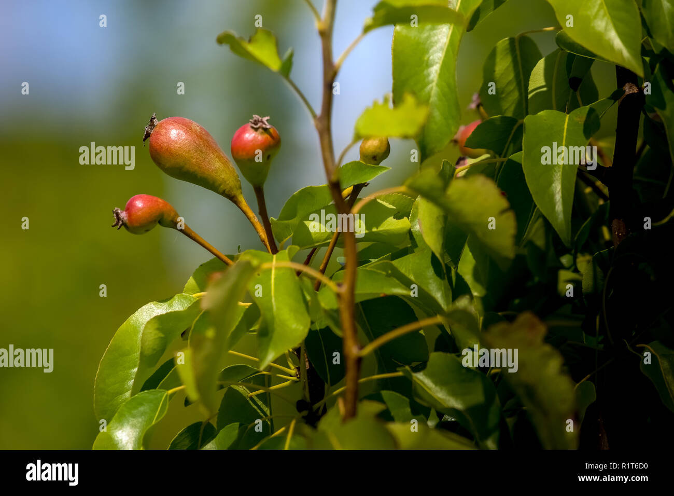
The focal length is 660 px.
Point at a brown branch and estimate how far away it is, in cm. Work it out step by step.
Position in the image: (625, 152)
Endpoints: (617, 246), (630, 71)
Size in the image = sqrt((630 - 617)^2 + (246 - 71)^2) = 175 px
True size ≈ 7.3 cm
Depth = focal length * true size / size in the image = 660 * 7.3 / 175 = 27.5 cm
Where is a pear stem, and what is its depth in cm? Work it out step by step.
Position in the image: (265, 217)
Endpoints: (256, 186), (274, 253)
Size in the image = sqrt((274 - 256)^2 + (253 - 186)^2) = 69 px
True size ≈ 2.8 cm
Depth = focal length * true size / size in the image = 660 * 2.8 / 69 = 26.8 cm
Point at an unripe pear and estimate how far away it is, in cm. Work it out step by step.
Position in the image: (197, 161)
Endpoints: (151, 119), (268, 242)
Size in the image = sqrt((268 - 151)^2 + (242 - 119)^2) = 170 px
True size ≈ 6.7 cm
Depth = focal length * true size / size in the image = 660 * 6.7 / 170 = 26.0 cm
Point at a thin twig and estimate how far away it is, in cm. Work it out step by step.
Position in the image: (336, 236)
Endpoints: (314, 290), (362, 183)
Size in the image = sqrt((362 - 314)^2 + (290 - 183)^2) = 117 px
True size ≈ 4.7 cm
Depth = focal length * true size / size in the image = 660 * 4.7 / 117 = 26.5 cm
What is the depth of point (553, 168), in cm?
25.1
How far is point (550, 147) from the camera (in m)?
0.254
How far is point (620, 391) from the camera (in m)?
0.276
